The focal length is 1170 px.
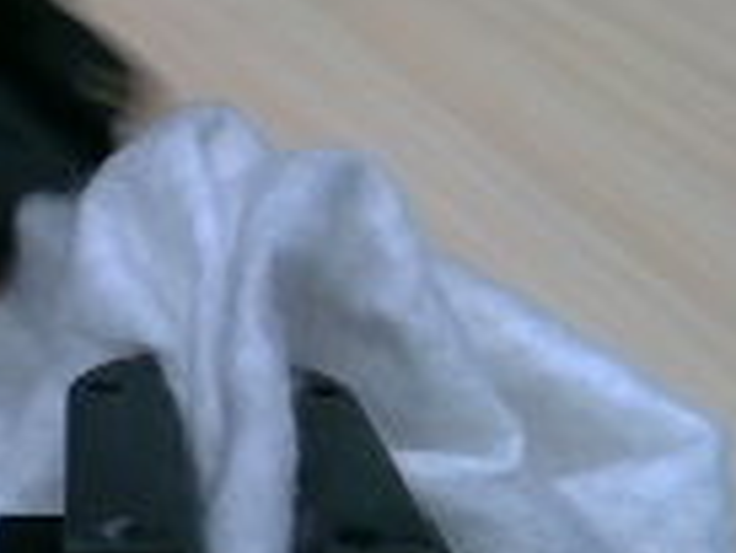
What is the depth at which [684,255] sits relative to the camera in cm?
24.4

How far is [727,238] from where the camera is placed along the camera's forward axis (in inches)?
9.78

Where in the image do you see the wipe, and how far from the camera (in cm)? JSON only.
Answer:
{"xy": [292, 297], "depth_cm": 10.4}

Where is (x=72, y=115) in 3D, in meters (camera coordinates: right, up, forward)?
(-0.036, 0.020, 0.141)

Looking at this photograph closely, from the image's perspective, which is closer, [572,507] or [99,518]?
[99,518]

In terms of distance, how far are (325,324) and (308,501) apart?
2.7 cm

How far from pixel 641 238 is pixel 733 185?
0.084 feet

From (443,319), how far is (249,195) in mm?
21

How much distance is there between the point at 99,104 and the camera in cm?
14.1

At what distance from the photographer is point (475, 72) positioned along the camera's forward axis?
27.4 cm

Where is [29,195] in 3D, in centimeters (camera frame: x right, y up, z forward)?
(-3.9, 1.0, 13.3)

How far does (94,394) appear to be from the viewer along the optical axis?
0.300 ft

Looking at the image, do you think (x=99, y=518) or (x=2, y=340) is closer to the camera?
(x=99, y=518)

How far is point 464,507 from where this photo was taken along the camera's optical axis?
10.6 cm

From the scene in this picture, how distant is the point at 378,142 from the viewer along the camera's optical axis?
0.26 meters

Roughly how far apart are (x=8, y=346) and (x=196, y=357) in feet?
0.09

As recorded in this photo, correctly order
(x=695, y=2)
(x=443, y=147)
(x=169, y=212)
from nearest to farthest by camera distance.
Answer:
(x=169, y=212)
(x=443, y=147)
(x=695, y=2)

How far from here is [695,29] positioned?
29.2 centimetres
